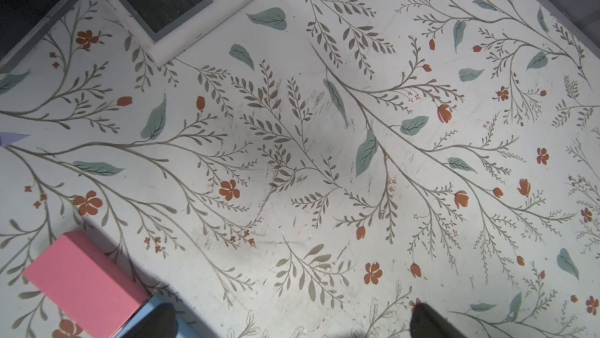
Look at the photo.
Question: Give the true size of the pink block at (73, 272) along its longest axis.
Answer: 6.0 cm

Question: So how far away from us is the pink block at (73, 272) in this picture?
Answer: 14.4 cm

